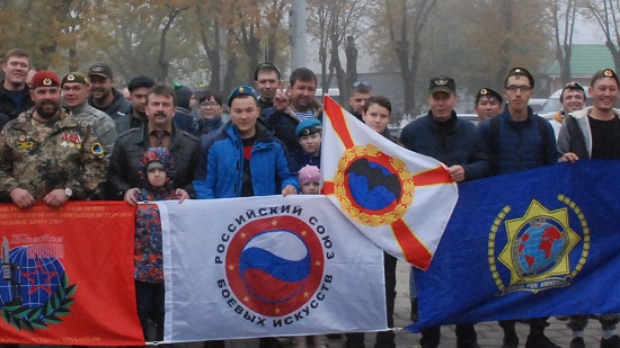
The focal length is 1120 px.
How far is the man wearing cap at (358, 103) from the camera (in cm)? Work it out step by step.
Opposite edges: (366, 82), (354, 116)
Real span ≈ 32.0 cm
Span in the image = sqrt((366 - 354)^2 + (116 - 82)^2) = 36 px
Distance = focal length * real span / span in the image = 1120 * 32.0 / 36 = 995.6 cm
